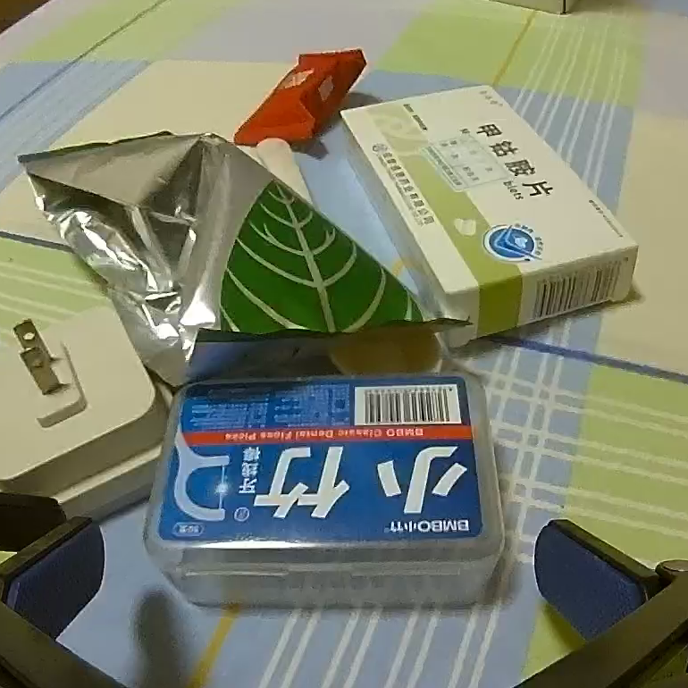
Prompt: For this image, determine the depth of the cardboard box at [501, 231]. (Unit: cm) Answer in JSON.
Response: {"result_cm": 21.0}

Prompt: Depth estimate for the blue label at [328, 462], please. (Unit: cm) Answer in JSON.
Response: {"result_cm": 15.8}

Prompt: How far is the cardboard box at [501, 231] located from the blue label at [328, 462] in cm? Answer in JSON.
Response: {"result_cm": 10.2}

Prompt: Before I go further, how long is the blue label at [328, 462] in cm? Answer in JSON.
Response: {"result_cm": 7.5}

